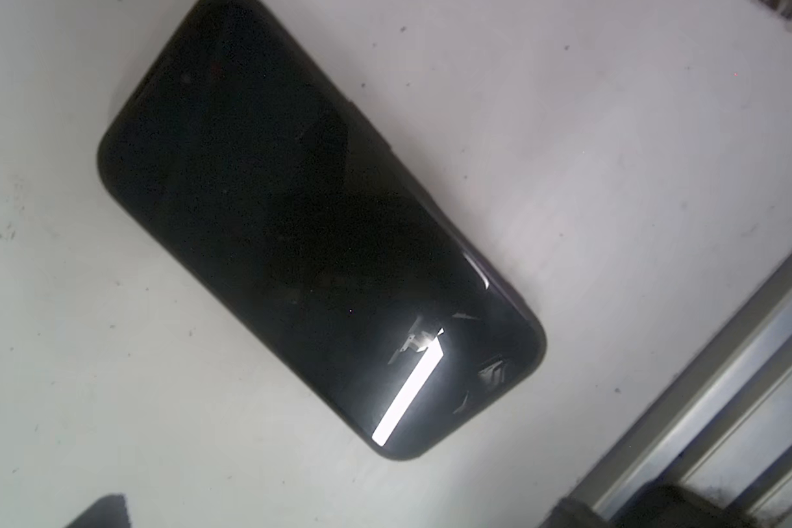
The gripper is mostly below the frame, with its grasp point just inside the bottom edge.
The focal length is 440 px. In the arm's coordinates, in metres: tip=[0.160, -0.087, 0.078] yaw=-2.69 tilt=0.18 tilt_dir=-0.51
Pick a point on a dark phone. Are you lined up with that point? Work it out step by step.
Dark phone: at (245, 163)
Spot straight below the gripper: (347, 358)
Error right in the image ≈ -0.034 m
Error up in the image ≈ 0.063 m
Image right, in the arm's axes = (cos(yaw), sin(yaw)) = (cos(-2.69), sin(-2.69)) = (-0.900, -0.436)
Image up, in the arm's axes = (-sin(yaw), cos(yaw)) = (0.436, -0.900)
Move = error right × image right + error up × image up = -0.034 × (-0.900, -0.436) + 0.063 × (0.436, -0.900) = (0.058, -0.042) m
Target = tip + move = (0.160, -0.087) + (0.058, -0.042) = (0.218, -0.129) m
Distance to move = √(0.058² + (-0.042)²) = 0.072 m
Lined up (within 0.02 m)? 0.072 ≥ 0.02, so no
